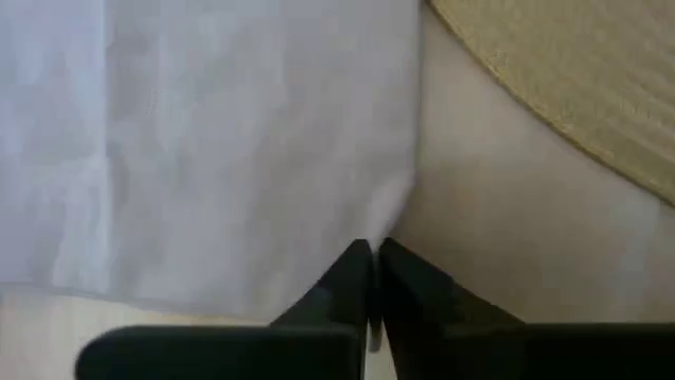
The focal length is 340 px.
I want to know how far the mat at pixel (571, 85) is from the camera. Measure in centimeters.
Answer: Its depth is about 9.8 cm.
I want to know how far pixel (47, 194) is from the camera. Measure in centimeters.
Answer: Its depth is about 15.3 cm.
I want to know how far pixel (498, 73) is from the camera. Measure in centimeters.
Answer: Its depth is about 10.4 cm.
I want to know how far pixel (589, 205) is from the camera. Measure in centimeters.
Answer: Its depth is about 9.7 cm.
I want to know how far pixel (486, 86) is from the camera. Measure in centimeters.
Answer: Its depth is about 10.6 cm.
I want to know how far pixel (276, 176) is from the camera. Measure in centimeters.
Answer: Its depth is about 11.1 cm.
